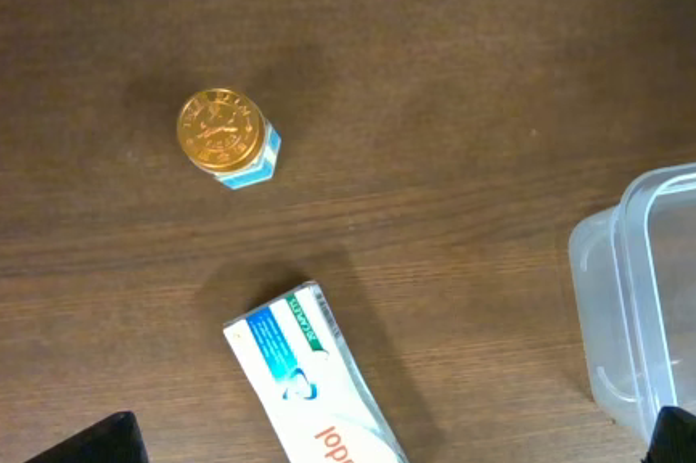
- Which thirds line would the gold lid have to cross the centre of the frame to reach: left or right?
- Right
- In the camera image, with column numbers increasing rightward, does the gold lid have a smaller or larger column number than the gripper?
- Smaller
